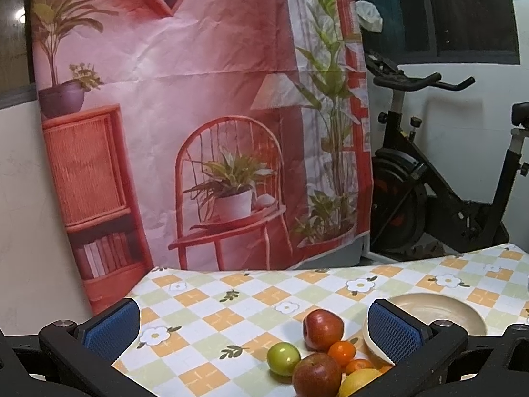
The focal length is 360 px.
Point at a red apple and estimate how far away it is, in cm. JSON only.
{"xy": [321, 327], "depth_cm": 48.0}
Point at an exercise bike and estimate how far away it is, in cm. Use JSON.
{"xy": [414, 200], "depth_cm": 148.5}
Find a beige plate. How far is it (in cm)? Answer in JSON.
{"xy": [425, 305], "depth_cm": 54.3}
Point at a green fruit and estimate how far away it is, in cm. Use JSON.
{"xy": [284, 357], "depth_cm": 44.9}
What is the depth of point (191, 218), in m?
1.088
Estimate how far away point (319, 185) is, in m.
1.379
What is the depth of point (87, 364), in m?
0.075
